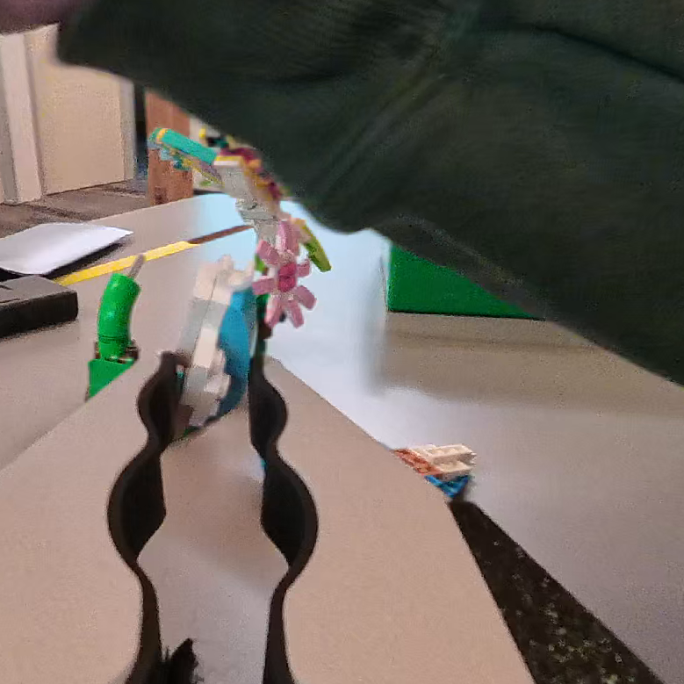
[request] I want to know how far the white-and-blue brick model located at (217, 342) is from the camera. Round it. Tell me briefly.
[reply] The white-and-blue brick model located at (217, 342) appears at a camera distance of 0.13 m.
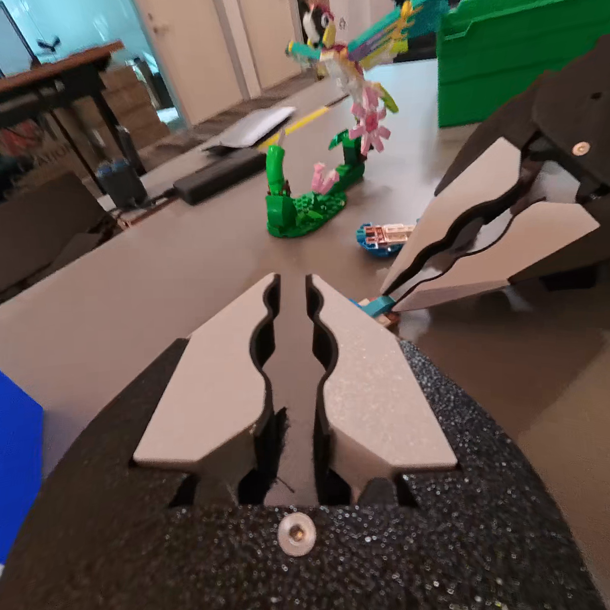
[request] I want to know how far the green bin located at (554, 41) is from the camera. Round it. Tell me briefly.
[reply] The green bin located at (554, 41) appears at a camera distance of 0.34 m.
